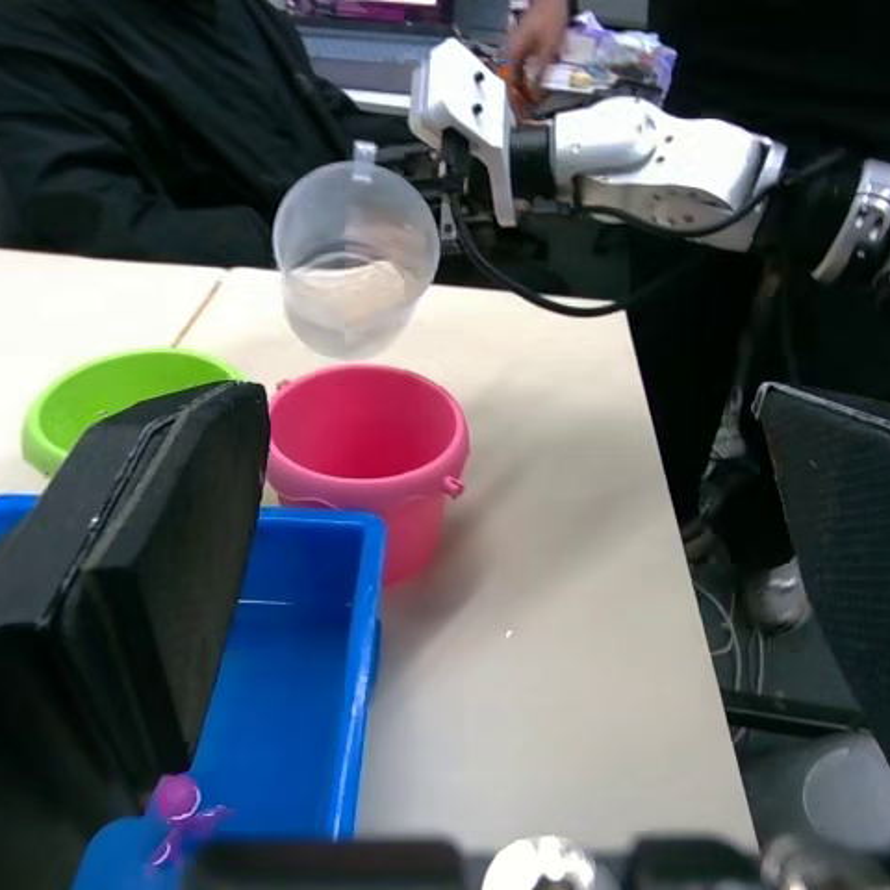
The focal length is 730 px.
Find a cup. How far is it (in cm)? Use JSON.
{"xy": [356, 251], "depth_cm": 41.1}
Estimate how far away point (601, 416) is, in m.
0.53
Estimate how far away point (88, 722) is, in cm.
6.1
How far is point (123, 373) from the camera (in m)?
0.41
